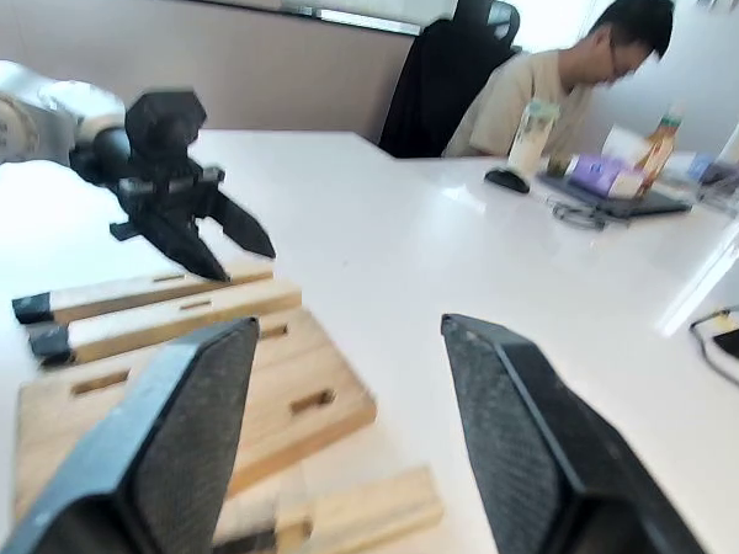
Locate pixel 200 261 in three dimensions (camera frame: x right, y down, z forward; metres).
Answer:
(-0.119, -0.011, 0.262)

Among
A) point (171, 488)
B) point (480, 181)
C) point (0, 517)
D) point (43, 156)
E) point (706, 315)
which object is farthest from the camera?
point (480, 181)

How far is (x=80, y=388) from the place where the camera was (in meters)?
0.274

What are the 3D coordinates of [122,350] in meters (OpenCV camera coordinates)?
(-0.210, 0.062, 0.313)

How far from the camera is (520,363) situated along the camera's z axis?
0.068 meters

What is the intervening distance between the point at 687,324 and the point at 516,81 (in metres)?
0.821

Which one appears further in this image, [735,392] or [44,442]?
[735,392]

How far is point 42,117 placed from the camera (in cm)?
28.4

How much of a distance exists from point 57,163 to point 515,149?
90.8 centimetres

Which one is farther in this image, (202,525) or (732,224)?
(732,224)

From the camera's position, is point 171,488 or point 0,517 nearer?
point 171,488

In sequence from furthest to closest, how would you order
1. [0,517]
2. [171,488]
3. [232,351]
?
[0,517], [232,351], [171,488]

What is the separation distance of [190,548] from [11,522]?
238mm

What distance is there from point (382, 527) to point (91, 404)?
221mm

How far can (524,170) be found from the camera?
939mm

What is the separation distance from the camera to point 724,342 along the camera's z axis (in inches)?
18.42

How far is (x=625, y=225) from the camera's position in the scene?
2.527 feet

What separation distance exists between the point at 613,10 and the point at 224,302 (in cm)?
118.5

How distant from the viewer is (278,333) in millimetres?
339

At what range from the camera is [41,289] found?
1.176 ft

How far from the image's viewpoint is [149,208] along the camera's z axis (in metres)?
0.267

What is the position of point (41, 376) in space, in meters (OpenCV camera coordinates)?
(-0.254, 0.077, 0.281)

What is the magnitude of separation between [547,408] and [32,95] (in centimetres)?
39.3
